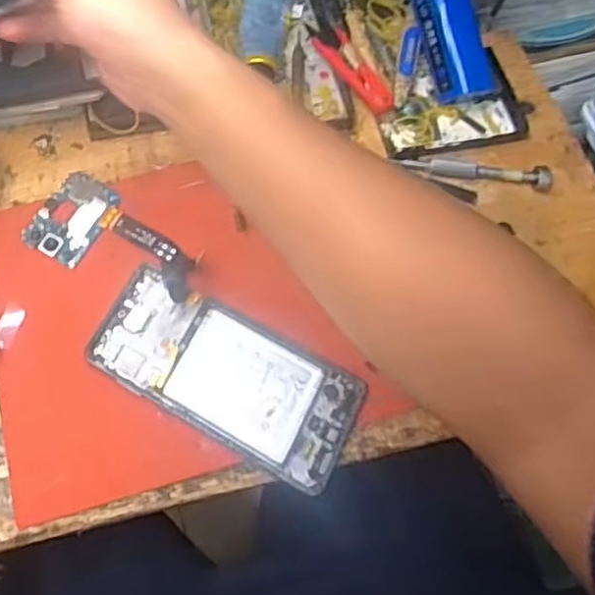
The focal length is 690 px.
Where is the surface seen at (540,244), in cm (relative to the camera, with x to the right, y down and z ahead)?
(15.8, -4.1, 50.7)

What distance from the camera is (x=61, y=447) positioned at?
16.51 inches

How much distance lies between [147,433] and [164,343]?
0.054m

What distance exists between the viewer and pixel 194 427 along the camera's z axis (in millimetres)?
429

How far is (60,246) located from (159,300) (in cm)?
7.8

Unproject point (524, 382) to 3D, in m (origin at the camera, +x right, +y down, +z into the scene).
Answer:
(0.094, 0.032, 0.336)

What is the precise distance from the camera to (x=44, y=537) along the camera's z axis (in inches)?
16.09

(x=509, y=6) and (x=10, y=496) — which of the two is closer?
(x=10, y=496)

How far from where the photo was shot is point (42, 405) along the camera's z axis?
1.387 ft

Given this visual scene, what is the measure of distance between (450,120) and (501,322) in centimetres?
24.3

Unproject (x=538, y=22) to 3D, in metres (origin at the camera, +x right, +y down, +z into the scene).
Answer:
(0.234, -0.275, 0.699)

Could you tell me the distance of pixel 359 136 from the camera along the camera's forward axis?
0.522 metres

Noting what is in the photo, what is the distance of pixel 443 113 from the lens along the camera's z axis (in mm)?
526

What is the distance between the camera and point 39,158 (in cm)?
48.0

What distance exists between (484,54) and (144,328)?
31.3 cm

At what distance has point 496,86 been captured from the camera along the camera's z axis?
520 millimetres

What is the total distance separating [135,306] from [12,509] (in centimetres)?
13.7

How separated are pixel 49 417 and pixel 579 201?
386 millimetres

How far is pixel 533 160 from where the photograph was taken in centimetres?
53.1
